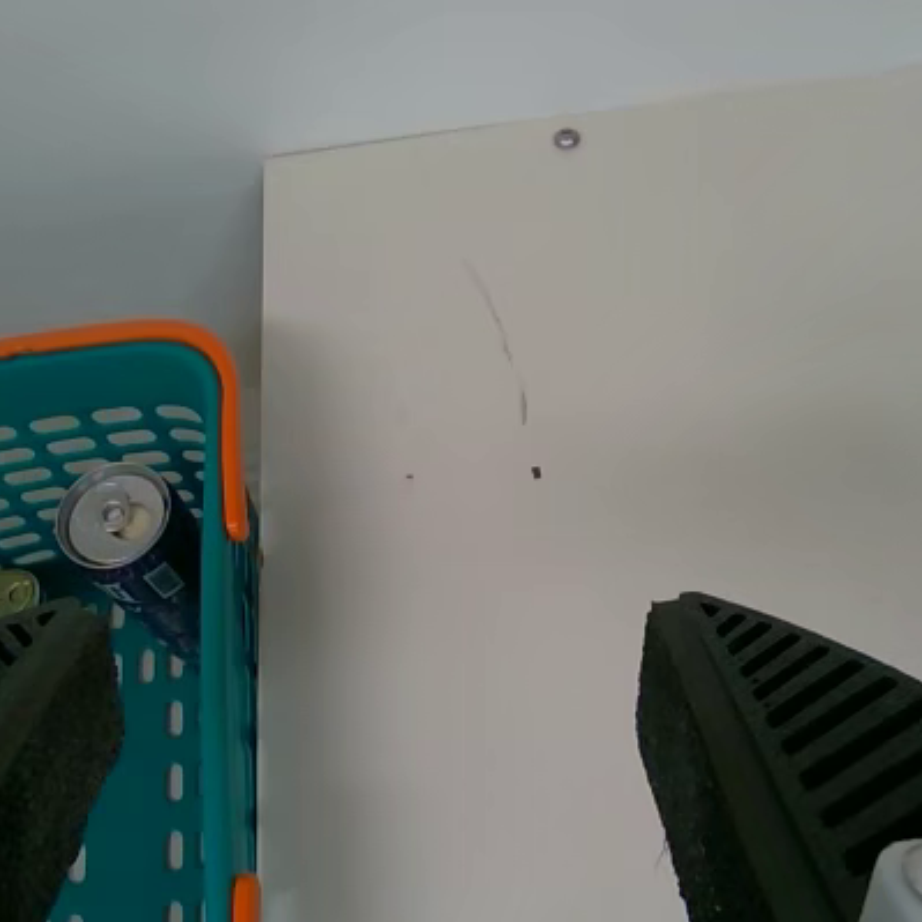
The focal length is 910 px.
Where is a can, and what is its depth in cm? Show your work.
Location: (123, 530)
Edge pixels: (112, 596), (190, 514)
Size in the image = sqrt((190 - 112)^2 + (596 - 514)^2) = 113 px
Physical size: about 5.3 cm
Distance = focal length * physical size / size in the image = 910 * 5.3 / 113 = 42.7 cm
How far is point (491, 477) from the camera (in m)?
0.410
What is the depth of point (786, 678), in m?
0.100
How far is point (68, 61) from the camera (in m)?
0.447
